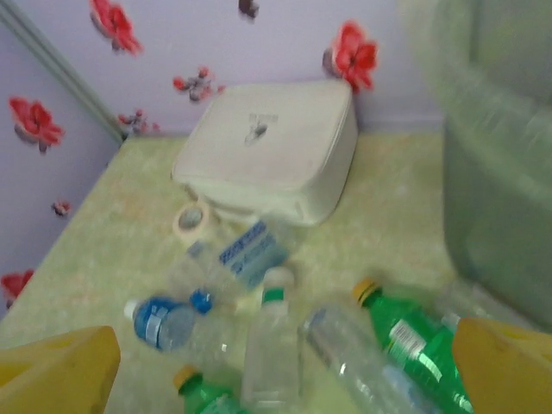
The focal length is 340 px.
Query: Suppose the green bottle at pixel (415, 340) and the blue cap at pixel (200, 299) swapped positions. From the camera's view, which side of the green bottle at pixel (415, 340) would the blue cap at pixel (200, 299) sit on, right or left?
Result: Right
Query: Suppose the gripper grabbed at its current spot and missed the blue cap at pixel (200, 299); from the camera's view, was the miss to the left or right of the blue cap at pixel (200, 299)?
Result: Right
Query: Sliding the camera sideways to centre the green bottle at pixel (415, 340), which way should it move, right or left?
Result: Right
